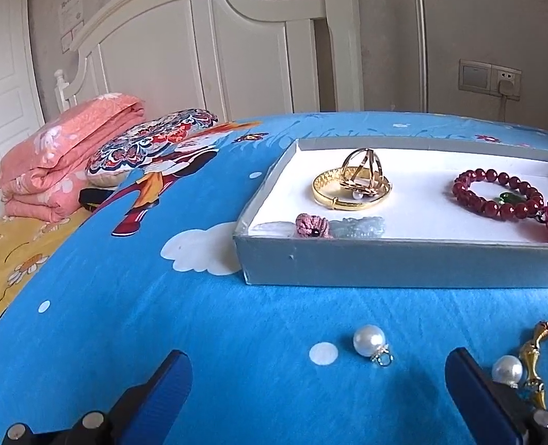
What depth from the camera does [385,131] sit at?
398 millimetres

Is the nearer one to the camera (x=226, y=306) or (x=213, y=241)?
(x=226, y=306)

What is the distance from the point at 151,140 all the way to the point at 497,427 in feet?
2.437

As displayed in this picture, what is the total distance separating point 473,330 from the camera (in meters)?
0.120

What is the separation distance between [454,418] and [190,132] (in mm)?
718

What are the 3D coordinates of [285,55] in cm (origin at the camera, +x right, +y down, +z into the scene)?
(1.8, -47.8, 82.0)

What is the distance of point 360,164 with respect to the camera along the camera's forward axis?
25.3cm

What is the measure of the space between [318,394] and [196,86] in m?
1.072

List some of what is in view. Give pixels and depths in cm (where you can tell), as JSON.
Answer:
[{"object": "blue cartoon-print bedspread", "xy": [269, 442], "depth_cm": 9.7}, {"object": "pale green carved stone charm", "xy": [356, 227], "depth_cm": 18.2}, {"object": "small metal ring", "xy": [370, 342]}]

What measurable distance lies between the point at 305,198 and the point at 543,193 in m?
0.217

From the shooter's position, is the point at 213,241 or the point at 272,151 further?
the point at 272,151

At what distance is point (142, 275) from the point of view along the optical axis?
204mm

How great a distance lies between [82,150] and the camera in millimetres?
904

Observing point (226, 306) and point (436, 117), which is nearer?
point (226, 306)

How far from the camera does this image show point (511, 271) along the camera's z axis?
0.419ft

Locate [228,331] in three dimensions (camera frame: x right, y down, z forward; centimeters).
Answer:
(-2.4, 5.3, 15.0)

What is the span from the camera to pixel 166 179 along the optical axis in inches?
14.13

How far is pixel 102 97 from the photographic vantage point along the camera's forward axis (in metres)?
0.992
